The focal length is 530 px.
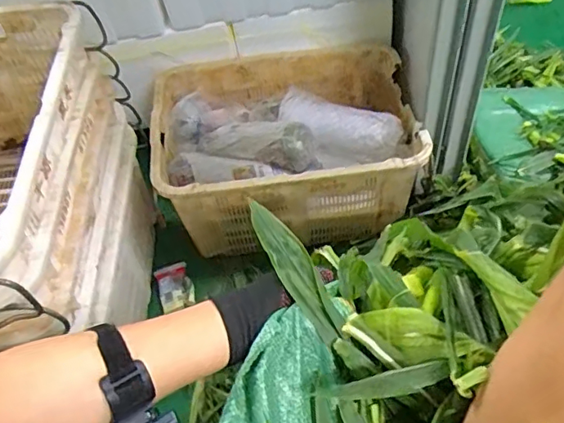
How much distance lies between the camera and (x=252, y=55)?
4.779ft

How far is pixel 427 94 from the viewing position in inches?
49.20

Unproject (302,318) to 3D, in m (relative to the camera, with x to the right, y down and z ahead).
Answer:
(0.019, 0.097, 0.478)

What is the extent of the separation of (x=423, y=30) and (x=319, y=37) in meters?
0.288

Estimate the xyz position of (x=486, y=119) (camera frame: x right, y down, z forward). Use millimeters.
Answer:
(579, -260, 1457)

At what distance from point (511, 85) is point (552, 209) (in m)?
1.207

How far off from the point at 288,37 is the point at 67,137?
654 mm

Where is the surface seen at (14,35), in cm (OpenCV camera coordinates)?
(-63.5, -41.9, 128.2)

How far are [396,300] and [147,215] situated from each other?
110.5 centimetres

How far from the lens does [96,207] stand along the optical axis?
1123 millimetres

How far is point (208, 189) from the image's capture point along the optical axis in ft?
4.045

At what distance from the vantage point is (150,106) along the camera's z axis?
1.500 meters

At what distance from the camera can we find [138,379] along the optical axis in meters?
0.407

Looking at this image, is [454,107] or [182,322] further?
[454,107]

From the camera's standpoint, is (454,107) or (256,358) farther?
(454,107)

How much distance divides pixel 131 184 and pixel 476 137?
0.939 m

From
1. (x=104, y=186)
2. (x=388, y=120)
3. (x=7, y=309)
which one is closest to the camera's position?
(x=7, y=309)

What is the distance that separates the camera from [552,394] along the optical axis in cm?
33.7

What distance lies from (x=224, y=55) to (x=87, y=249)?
69.8 centimetres

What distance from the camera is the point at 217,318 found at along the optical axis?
0.471 meters

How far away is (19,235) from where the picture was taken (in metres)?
0.815

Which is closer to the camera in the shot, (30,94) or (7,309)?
(7,309)

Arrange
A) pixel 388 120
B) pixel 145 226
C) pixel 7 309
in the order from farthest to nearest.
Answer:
pixel 145 226
pixel 388 120
pixel 7 309
